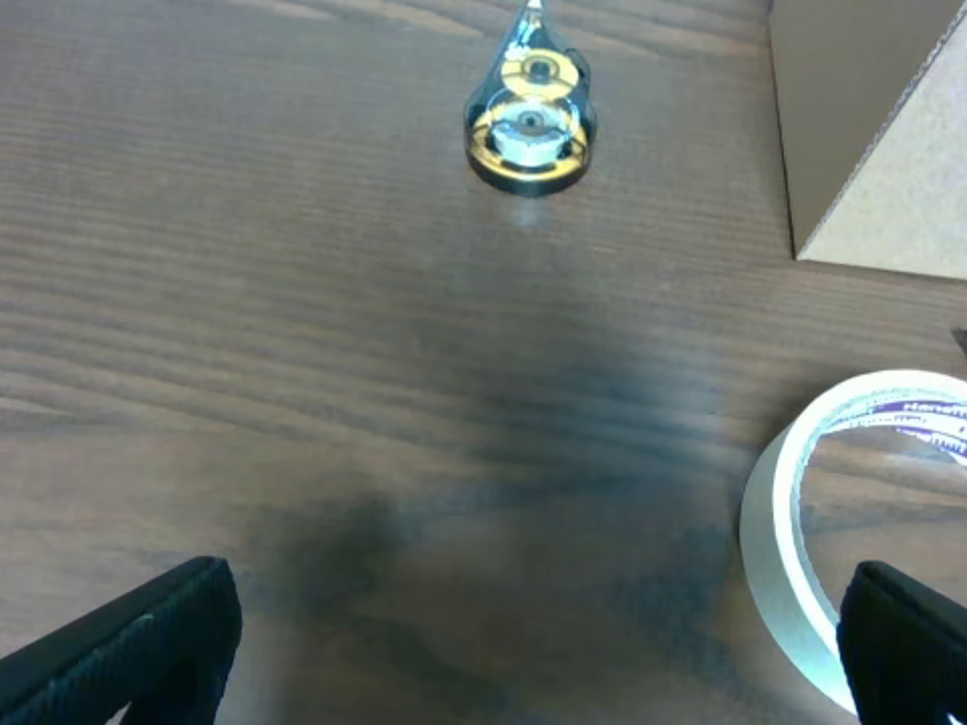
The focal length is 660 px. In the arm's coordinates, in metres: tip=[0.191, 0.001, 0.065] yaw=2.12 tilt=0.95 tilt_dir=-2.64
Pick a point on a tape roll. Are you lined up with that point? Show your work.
Tape roll: at (925, 403)
Spot straight below the gripper: (509, 644)
Gap right in the image ≈ 0.113 m
Gap up in the image ≈ 0.062 m
Image right, in the arm's axes = (cos(yaw), sin(yaw)) = (cos(2.12), sin(2.12)) = (-0.522, 0.853)
Image up, in the arm's axes = (-sin(yaw), cos(yaw)) = (-0.853, -0.522)
Move = gap right · image right + gap up · image up = 0.113 · (-0.522, 0.853) + 0.062 · (-0.853, -0.522) = (-0.112, 0.064) m
Goal = tip + move = (0.191, 0.001) + (-0.112, 0.064) = (0.079, 0.065) m
Distance to move = √((-0.112)² + 0.064²) = 0.129 m
Lined up (within 0.02 m)? 0.129 ≥ 0.02, so no
